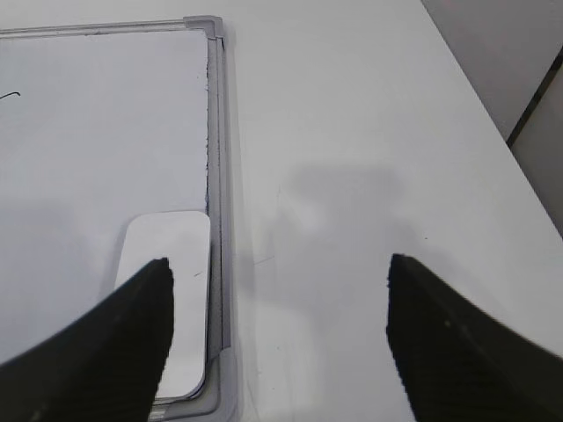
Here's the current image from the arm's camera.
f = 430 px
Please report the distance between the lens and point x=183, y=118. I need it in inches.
16.8
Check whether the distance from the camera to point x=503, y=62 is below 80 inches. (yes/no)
Yes
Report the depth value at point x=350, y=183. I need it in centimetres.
39.1
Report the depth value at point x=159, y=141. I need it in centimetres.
40.9
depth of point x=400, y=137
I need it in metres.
0.425
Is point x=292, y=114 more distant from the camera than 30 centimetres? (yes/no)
Yes
